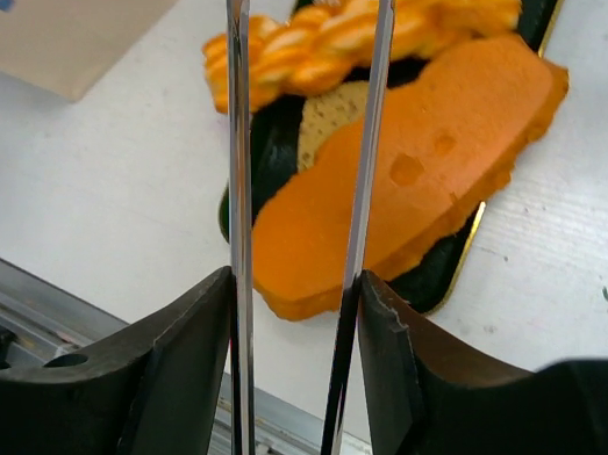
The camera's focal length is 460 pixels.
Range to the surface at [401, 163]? 10.5 in
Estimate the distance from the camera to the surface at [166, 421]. 3.3 in
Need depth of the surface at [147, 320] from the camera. 3.9 in
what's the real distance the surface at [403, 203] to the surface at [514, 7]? 5.7 in
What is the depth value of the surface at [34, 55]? 15.3 in
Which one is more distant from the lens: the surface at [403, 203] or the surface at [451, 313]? the surface at [451, 313]
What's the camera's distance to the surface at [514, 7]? 11.0 in
